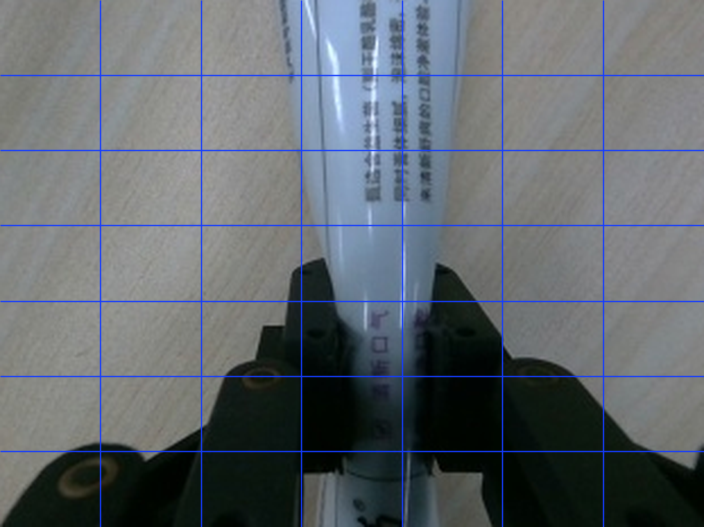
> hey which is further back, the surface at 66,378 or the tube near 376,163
That's the surface at 66,378.
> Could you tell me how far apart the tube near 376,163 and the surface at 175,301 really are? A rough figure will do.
They're about 62 mm apart.
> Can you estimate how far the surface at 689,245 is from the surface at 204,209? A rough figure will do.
107 mm or so.
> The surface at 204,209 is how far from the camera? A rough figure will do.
Approximately 108 mm.
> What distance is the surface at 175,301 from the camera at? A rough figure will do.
Depth: 111 mm.
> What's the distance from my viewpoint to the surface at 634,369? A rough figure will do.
115 mm or so.
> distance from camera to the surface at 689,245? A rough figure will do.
111 mm, roughly.
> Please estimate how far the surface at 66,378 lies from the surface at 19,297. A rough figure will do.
Somewhere around 22 mm.
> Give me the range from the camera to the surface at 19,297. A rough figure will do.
I'd estimate 111 mm.
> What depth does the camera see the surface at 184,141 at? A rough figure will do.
105 mm.
